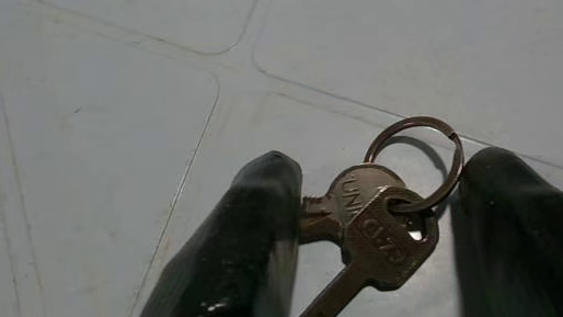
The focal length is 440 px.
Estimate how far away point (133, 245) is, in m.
0.106
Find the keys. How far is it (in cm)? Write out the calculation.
Location: (370, 226)
Edge pixels: (321, 196), (398, 288)
Size in the image = √((398 - 321)² + (288 - 196)²) = 120 px
True size ≈ 2.8 cm
Distance = focal length · true size / size in the image = 440 · 2.8 / 120 = 10.3 cm
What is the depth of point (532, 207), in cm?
7.4
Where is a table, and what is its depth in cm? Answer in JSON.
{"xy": [432, 4], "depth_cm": 14.2}
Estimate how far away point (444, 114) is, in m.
0.123
